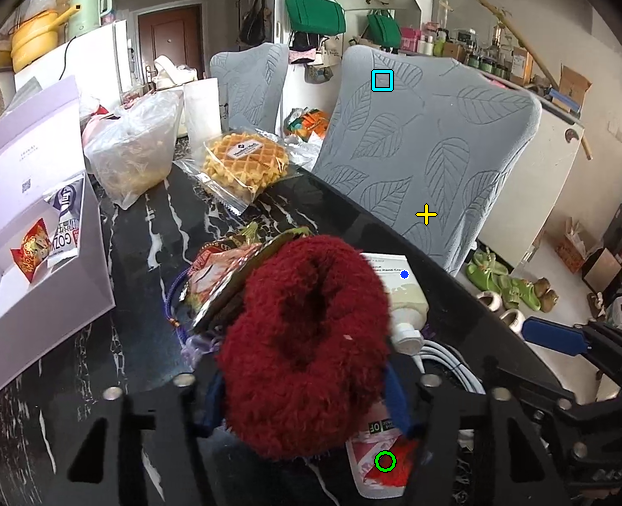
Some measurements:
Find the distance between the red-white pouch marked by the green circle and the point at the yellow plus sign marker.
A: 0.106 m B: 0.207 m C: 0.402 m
C
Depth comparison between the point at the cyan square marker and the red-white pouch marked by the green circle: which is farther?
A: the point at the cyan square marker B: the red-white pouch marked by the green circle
A
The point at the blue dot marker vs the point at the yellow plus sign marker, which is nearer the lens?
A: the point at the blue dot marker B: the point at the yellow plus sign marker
A
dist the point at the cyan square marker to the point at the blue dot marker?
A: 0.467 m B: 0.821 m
A
